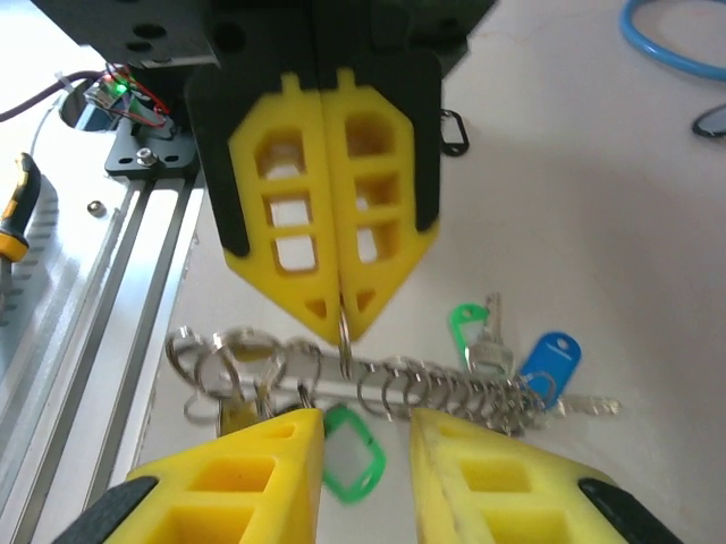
Left/right offset of the blue tag at x=550, y=365 with respect to the end effector? right: 0.092 metres
Range to the blue tag at x=550, y=365? 0.220 metres
